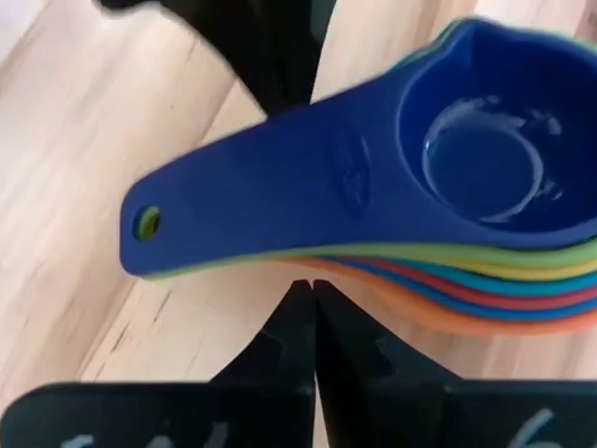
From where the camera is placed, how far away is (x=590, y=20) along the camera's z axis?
17.5 centimetres

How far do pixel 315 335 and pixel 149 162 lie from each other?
134mm

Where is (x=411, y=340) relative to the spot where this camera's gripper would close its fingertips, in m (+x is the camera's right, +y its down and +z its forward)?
(0.035, 0.021, 0.033)

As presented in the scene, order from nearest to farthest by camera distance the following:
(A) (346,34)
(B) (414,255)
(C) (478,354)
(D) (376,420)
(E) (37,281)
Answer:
1. (D) (376,420)
2. (B) (414,255)
3. (C) (478,354)
4. (E) (37,281)
5. (A) (346,34)

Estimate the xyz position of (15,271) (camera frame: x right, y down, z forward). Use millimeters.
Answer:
(-124, 21, 168)

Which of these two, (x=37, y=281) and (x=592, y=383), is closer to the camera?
(x=592, y=383)

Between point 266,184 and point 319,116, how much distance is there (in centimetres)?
1.9

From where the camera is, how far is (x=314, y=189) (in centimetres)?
8.3

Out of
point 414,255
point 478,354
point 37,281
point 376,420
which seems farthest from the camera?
point 37,281

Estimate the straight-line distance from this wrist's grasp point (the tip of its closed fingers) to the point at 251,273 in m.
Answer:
0.052

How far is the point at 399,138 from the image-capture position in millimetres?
81

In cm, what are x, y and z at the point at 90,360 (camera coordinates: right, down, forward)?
(-8.2, 5.3, 15.2)

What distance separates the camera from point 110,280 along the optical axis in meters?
0.162

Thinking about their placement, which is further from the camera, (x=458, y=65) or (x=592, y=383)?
(x=458, y=65)

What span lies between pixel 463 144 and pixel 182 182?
6.7 centimetres

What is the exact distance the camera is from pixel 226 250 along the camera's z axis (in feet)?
0.281

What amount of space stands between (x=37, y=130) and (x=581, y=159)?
21.7 centimetres

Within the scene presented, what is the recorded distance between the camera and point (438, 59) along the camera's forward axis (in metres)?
0.087

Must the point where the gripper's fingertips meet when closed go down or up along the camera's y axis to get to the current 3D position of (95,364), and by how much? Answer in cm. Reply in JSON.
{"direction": "down", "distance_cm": 3.5}

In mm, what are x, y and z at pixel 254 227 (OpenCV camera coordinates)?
(-9, 1, 85)

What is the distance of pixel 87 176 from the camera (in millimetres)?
179

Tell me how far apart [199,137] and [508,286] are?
0.139 m

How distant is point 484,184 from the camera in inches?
3.63

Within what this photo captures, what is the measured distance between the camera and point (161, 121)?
0.184 meters

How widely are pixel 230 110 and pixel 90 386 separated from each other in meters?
0.162

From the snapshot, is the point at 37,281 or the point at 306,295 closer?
the point at 306,295

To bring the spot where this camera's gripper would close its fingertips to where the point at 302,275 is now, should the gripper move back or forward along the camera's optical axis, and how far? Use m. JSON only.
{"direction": "forward", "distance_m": 0.045}
